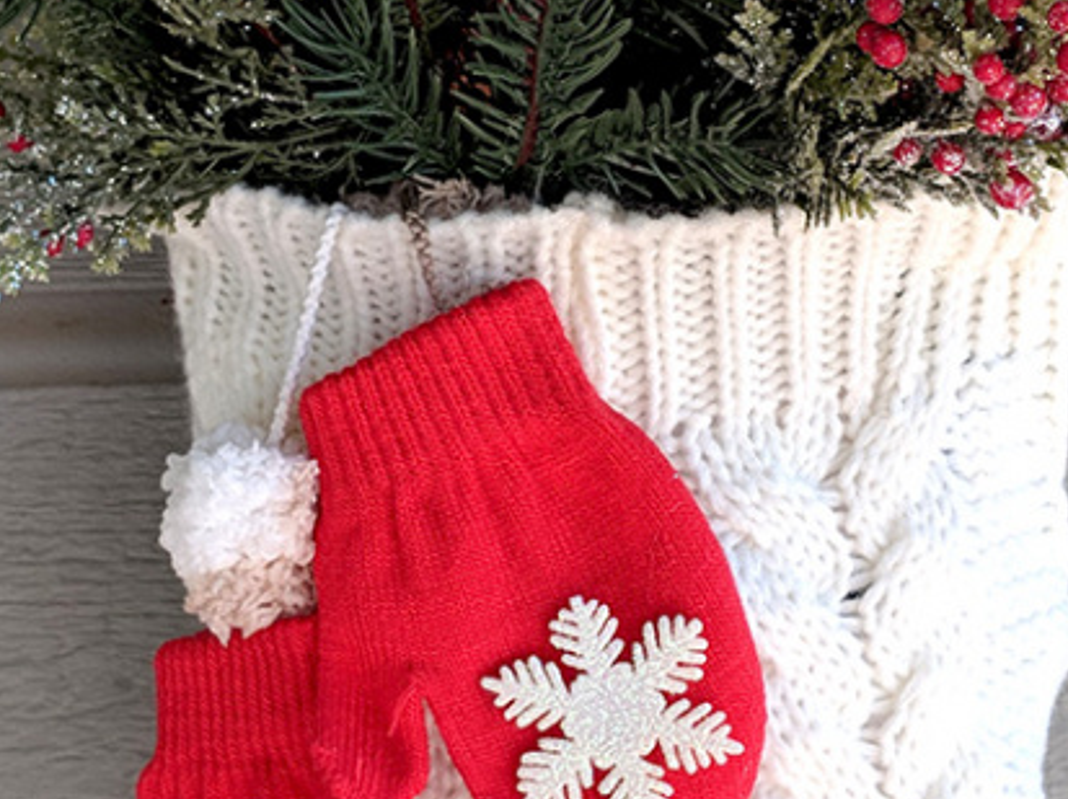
How much is the distance from the white pom pom located at [239, 531] to the white knit hat located at [831, 567]? (Unit: inches) Tell me briefly. About 5.2 inches apart.
Judging from the image, how far is the point at [955, 171] from the point at [125, 446]? (Unit: inches) Tell me briefly. Roughly 10.3 inches.
I want to know how far the white pom pom located at [239, 531] is from the camera. (Unit: inches) Tell me briefly. 22.1 inches from the camera.
Tell me how far into the scene the white knit hat located at [831, 567] sits, measured from the camera. (Unit: inches) Tell me briefly. I'd estimate 22.9 inches.
Of the point at [125, 446] and the point at [334, 340], which has the smaller depth? Tell me briefly. The point at [334, 340].
